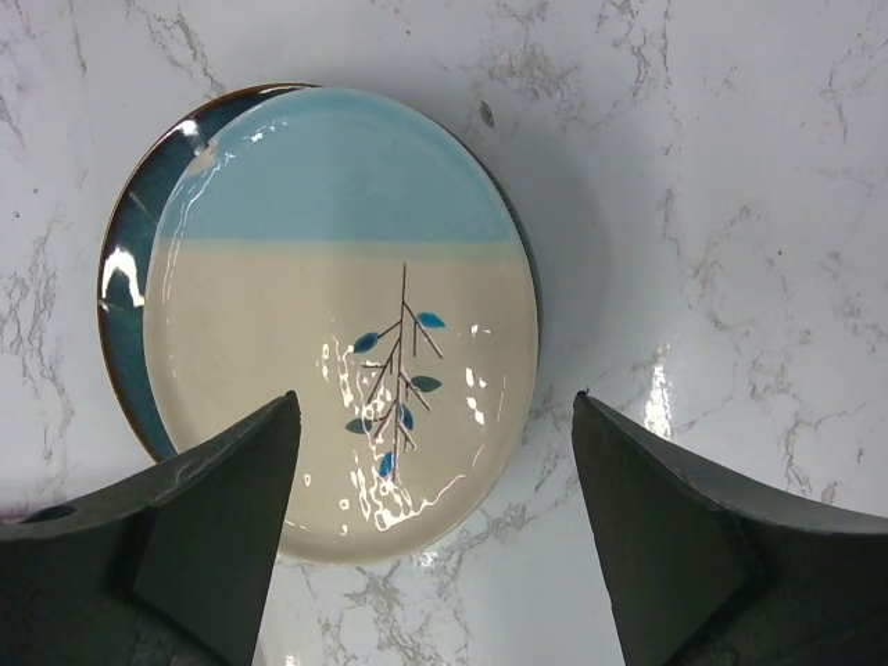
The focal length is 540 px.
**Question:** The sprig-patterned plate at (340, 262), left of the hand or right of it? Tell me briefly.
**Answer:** Pretty sure it's left.

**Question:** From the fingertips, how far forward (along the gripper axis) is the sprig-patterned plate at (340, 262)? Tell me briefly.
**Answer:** 94 mm more.

